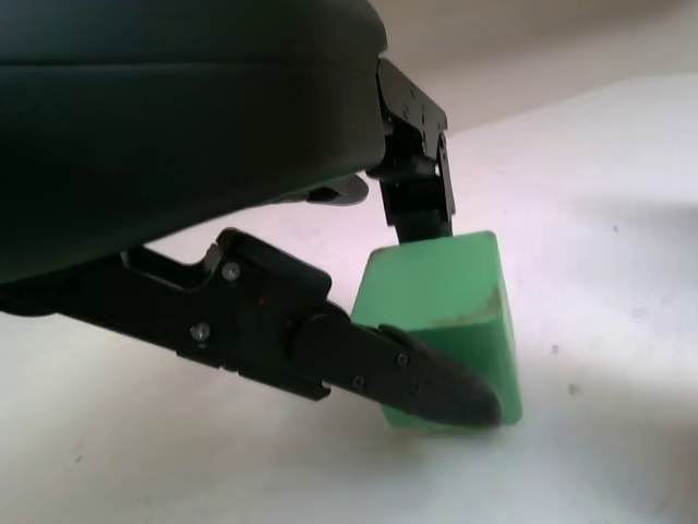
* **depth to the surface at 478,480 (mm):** 143
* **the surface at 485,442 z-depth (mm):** 156
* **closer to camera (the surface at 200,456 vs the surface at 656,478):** surface at 656,478
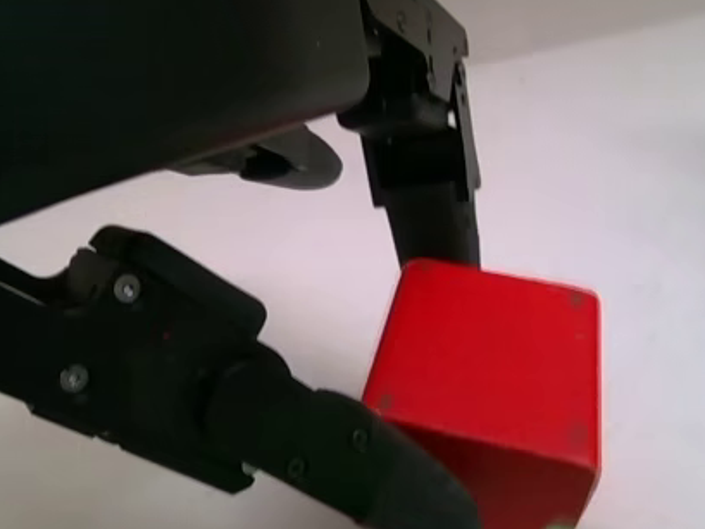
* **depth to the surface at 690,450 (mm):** 191
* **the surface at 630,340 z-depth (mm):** 235
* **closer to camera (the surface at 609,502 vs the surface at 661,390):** surface at 609,502
